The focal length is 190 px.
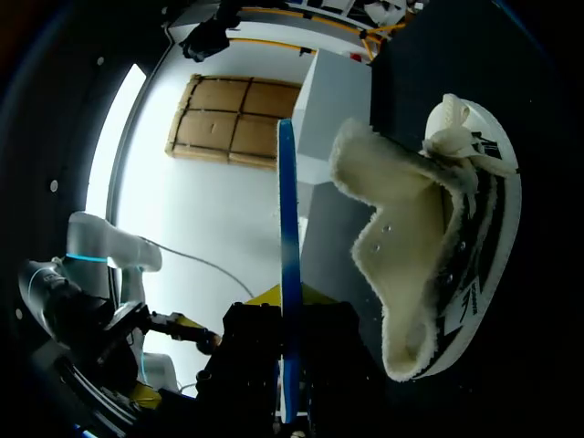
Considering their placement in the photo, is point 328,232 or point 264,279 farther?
point 264,279

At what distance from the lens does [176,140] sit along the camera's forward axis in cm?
131.2

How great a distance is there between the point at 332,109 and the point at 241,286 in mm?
1524

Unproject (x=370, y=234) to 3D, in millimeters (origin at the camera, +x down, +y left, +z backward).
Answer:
(14, -61, -143)

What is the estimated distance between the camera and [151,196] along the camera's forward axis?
138.3 cm

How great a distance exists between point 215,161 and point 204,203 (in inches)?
13.57

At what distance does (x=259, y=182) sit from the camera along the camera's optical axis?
4.975ft

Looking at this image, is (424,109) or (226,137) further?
(226,137)

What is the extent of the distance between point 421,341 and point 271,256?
4.938ft

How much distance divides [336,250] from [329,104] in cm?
32.2

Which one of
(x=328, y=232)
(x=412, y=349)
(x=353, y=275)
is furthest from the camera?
(x=328, y=232)

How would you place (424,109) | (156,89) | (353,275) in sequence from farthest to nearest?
(156,89) → (353,275) → (424,109)

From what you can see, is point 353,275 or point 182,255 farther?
point 182,255

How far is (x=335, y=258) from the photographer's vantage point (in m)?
0.434

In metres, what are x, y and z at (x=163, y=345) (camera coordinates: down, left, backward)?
(1.323, 1.323, -1.323)

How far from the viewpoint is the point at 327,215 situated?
1.788 ft

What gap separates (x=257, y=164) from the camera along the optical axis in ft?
4.620

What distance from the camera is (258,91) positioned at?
1.360 meters

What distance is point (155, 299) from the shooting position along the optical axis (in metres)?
1.392

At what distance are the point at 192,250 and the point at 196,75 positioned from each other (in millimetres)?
1613

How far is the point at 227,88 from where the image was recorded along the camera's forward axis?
1333 millimetres

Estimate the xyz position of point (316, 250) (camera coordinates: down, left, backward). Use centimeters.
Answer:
(10.3, -7.3, -58.6)

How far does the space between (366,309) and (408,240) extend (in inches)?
7.02
